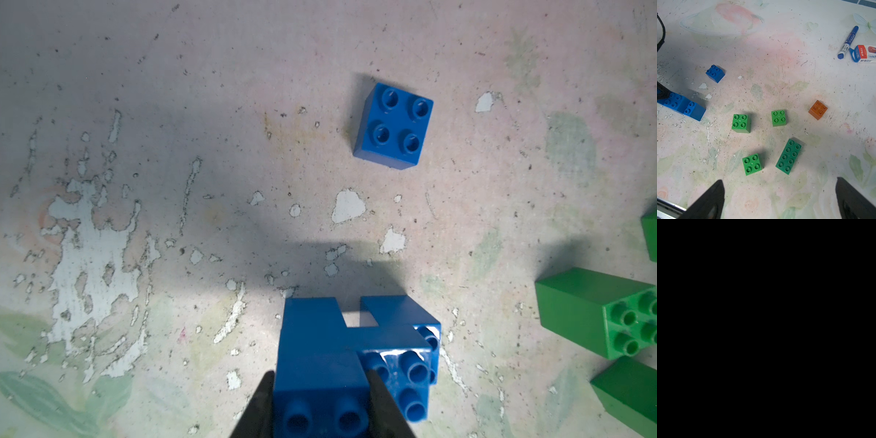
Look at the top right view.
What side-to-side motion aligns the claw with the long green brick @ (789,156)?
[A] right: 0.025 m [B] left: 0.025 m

A

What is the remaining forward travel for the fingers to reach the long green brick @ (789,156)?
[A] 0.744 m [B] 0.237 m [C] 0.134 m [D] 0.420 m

C

